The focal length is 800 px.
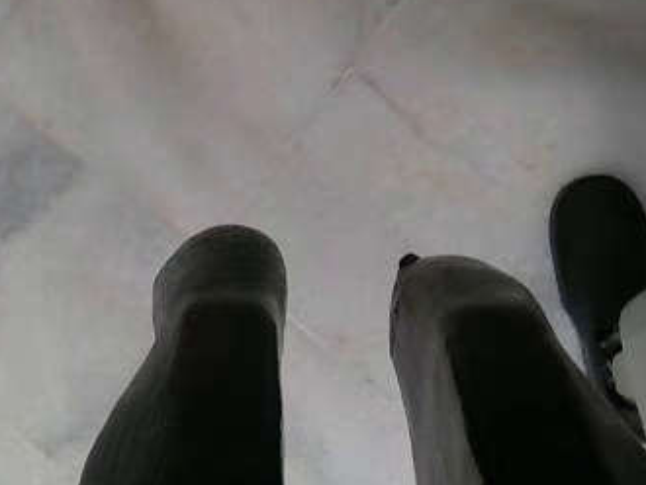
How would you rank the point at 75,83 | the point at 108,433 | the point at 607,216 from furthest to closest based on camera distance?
the point at 75,83 > the point at 607,216 > the point at 108,433

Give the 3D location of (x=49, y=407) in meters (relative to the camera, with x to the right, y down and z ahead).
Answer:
(-0.247, 0.149, 0.718)

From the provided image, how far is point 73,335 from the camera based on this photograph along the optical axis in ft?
2.315

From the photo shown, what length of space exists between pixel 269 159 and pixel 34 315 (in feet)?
0.853

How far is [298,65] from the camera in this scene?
647mm

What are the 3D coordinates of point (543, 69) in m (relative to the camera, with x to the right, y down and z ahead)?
(0.168, -0.134, 0.618)

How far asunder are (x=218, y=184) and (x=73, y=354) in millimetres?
205

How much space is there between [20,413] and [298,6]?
0.441m

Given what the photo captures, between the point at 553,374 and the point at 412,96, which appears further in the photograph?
the point at 412,96

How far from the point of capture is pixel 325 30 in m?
0.641

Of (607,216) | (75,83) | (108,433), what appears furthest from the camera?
(75,83)

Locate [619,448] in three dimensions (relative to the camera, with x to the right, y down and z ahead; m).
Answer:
(0.024, 0.017, 0.069)

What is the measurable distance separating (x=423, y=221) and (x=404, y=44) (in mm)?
142

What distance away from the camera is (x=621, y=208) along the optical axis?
0.598 meters

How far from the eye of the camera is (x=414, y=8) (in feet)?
2.060

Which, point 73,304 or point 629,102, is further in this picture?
point 73,304

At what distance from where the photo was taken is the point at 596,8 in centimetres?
60.8

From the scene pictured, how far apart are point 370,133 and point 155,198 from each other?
19.2 cm

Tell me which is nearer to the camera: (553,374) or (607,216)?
(553,374)

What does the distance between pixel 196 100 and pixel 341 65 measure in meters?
0.126

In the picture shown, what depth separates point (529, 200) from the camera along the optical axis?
630 mm

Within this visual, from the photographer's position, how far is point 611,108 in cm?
61.4

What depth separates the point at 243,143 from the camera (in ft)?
2.169
